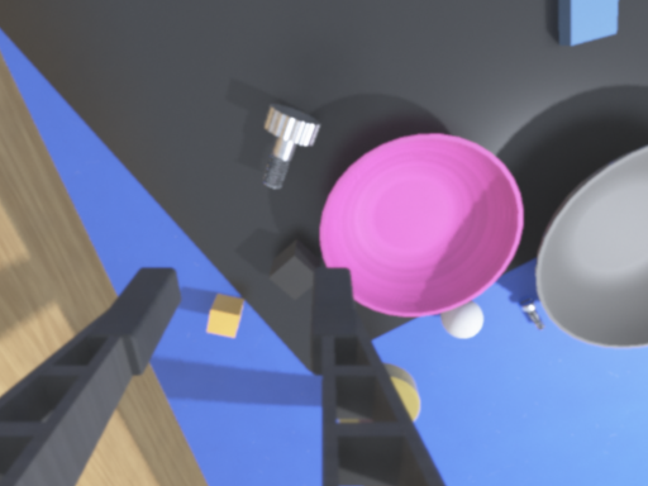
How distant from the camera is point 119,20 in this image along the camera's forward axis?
0.936 feet

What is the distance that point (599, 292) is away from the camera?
0.371 meters

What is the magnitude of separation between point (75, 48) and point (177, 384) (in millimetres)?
329

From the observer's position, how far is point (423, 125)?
31.6 centimetres

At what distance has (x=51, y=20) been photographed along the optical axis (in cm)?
28.6

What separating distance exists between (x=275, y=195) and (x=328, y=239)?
0.199 ft

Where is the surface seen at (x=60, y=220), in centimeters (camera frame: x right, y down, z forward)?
(-41.9, -3.5, 65.2)

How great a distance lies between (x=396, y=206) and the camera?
13.50 inches

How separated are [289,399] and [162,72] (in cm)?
34.4

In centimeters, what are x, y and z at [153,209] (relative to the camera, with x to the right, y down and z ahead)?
(-14.6, -2.9, 35.2)

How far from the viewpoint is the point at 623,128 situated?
316mm

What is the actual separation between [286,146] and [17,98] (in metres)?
0.541

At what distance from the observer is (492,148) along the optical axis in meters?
0.324

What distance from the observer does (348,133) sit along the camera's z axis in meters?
0.320
